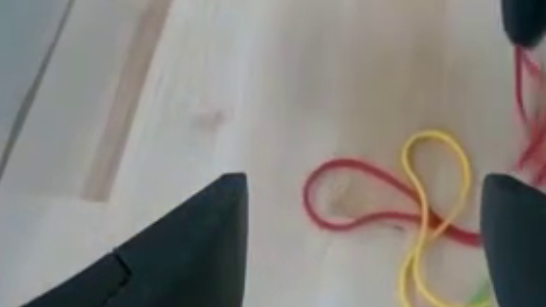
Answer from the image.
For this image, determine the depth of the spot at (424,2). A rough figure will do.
~31 centimeters

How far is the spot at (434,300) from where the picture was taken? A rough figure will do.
~25 centimeters

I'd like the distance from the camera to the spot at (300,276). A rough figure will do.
~25 centimeters

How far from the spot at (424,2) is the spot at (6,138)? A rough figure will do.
~20 centimeters

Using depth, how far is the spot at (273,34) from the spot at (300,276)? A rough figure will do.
~11 centimeters

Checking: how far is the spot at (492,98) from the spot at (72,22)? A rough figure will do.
~20 centimeters

